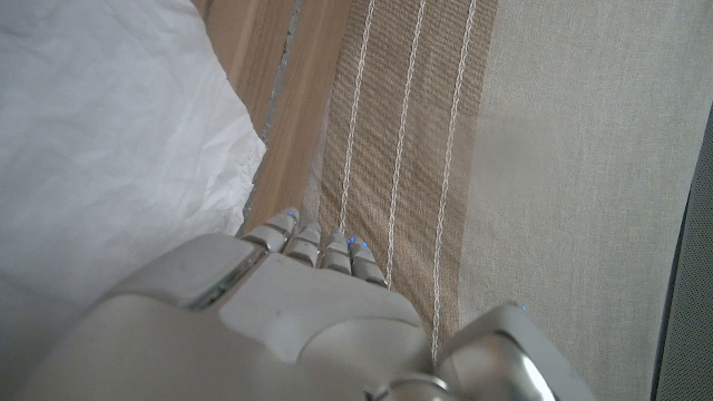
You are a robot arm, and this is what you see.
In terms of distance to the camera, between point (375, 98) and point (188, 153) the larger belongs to point (375, 98).
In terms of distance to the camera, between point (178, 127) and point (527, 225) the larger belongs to point (527, 225).
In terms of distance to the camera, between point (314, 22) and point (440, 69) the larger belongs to point (440, 69).
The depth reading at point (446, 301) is 55.3 cm.
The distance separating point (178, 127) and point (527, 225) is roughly 65.5 cm.
